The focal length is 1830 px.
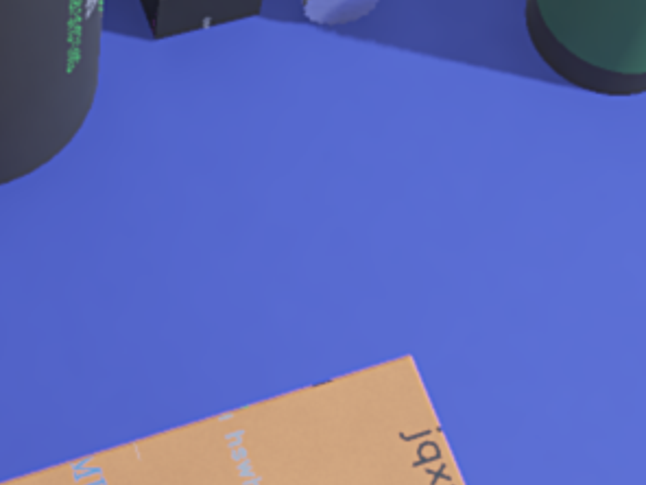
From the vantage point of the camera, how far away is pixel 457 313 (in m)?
0.55

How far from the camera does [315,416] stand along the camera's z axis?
0.37 metres

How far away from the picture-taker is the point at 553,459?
20.92 inches

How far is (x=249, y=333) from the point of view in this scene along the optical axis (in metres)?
0.54

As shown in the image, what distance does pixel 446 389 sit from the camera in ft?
1.76
